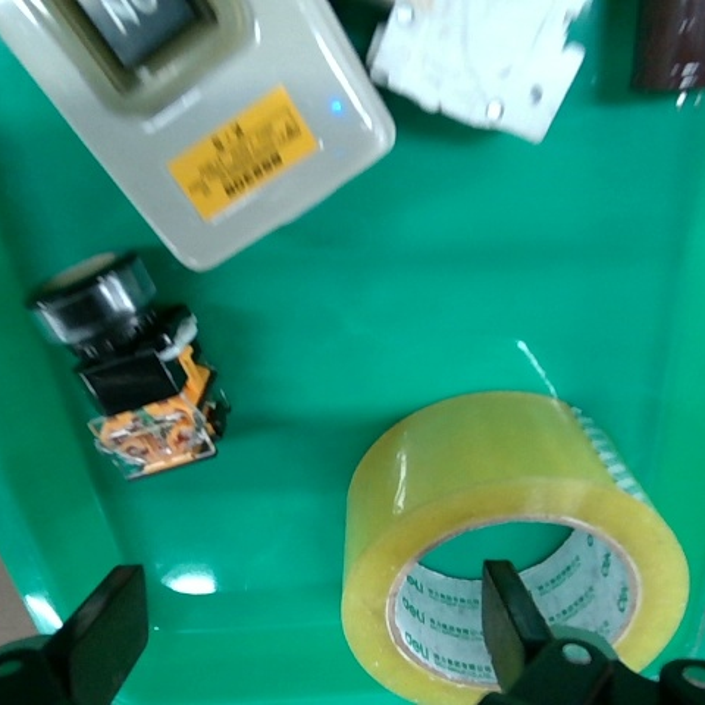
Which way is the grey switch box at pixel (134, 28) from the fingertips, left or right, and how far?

Left: 1.2 inches.

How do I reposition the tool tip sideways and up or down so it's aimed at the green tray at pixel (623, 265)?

Right: 3.8 inches; up: 3.6 inches.

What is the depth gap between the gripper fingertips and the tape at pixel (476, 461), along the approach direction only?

0.4 inches.

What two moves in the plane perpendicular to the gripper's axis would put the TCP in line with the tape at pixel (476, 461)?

Right: 1.9 inches; up: 1.2 inches.

